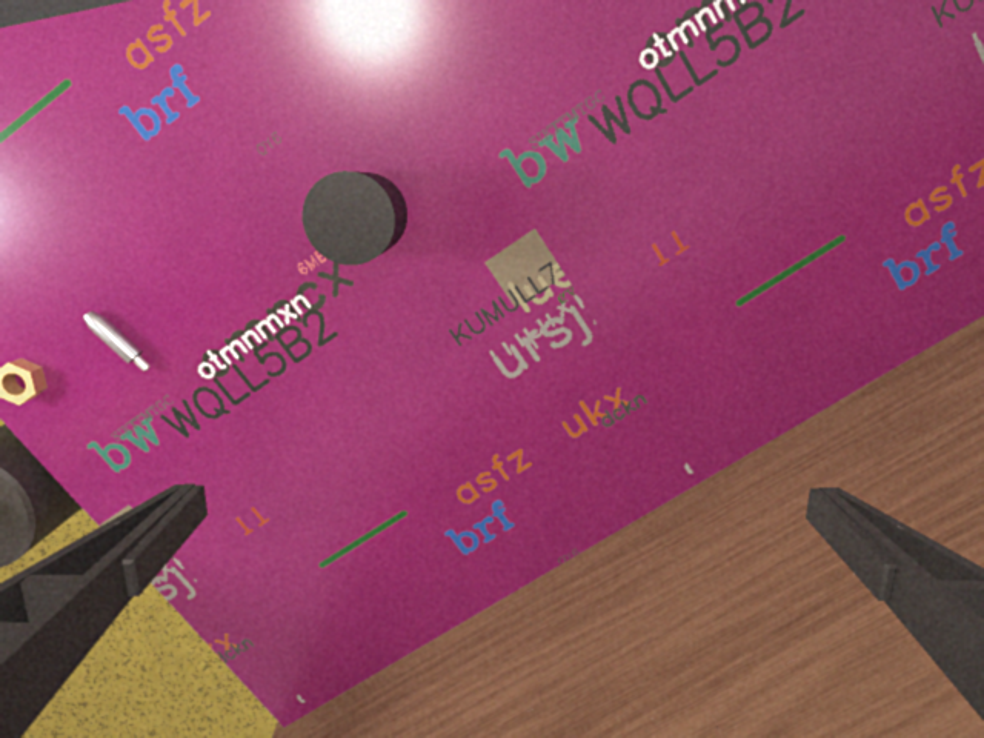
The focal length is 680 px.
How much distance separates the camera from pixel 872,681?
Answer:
28.8 cm
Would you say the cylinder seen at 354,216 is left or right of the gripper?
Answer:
Left
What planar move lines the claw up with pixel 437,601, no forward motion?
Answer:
4.7 cm left, 26.5 cm down
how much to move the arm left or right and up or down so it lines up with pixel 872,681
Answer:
15.7 cm right, 15.6 cm down
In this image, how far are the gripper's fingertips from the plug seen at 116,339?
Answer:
43.0 cm
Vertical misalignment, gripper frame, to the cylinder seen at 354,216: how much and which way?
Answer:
2.7 cm up
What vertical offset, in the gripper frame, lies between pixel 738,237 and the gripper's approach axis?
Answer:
0.9 cm up
